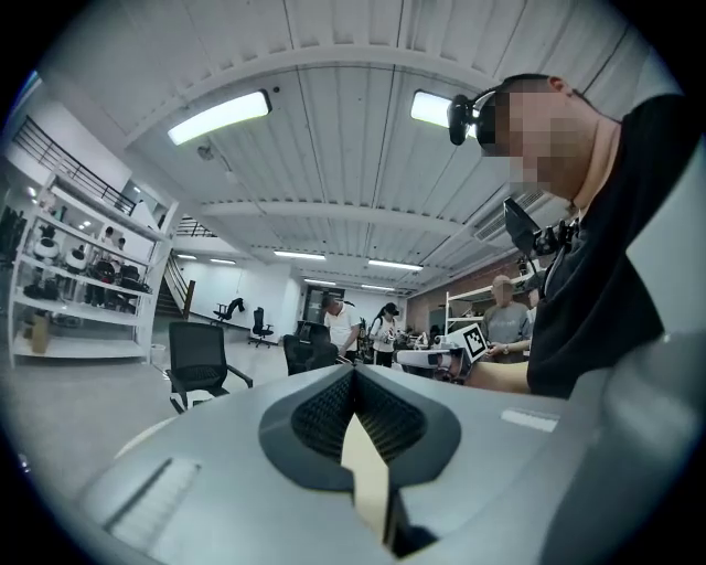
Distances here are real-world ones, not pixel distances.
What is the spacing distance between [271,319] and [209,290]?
2.462 metres

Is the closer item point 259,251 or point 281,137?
point 281,137

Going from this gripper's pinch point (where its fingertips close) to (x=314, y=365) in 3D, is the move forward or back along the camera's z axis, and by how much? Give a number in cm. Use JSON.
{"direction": "forward", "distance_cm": 118.7}

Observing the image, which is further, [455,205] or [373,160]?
[455,205]

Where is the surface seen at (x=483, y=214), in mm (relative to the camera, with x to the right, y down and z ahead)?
(1962, -1006, 2008)

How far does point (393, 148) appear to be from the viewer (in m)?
1.412

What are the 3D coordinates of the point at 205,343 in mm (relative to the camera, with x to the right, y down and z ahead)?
(-1209, 512, 1065)

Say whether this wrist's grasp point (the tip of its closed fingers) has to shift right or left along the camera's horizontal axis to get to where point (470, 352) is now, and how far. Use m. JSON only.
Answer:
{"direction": "right", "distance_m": 0.228}

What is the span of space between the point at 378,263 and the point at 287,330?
3234 millimetres

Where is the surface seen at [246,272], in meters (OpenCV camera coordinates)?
(-3.221, -0.301, 4.582)

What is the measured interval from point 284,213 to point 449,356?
2.873m

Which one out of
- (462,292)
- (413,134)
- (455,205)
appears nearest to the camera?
(413,134)

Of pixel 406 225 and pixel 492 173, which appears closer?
pixel 492 173

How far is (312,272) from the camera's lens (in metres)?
4.808

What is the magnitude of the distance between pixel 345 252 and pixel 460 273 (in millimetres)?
2928

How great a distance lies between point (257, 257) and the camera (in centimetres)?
438.7

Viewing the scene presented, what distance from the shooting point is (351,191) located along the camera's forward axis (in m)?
2.147

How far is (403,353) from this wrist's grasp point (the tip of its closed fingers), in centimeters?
22.4

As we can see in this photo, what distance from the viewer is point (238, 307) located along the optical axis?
4509mm

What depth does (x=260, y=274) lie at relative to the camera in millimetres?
4590

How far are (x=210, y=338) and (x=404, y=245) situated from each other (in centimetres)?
350.4

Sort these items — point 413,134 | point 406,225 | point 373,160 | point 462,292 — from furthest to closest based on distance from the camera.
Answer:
point 462,292, point 406,225, point 373,160, point 413,134

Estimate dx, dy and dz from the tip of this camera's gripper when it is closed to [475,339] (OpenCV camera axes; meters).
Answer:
(0.254, 0.068, 0.185)

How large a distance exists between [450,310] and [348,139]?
3420 millimetres

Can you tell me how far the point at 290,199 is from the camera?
242.0 cm

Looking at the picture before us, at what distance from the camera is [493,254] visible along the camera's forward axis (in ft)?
8.546

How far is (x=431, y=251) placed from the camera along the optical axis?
3444 mm
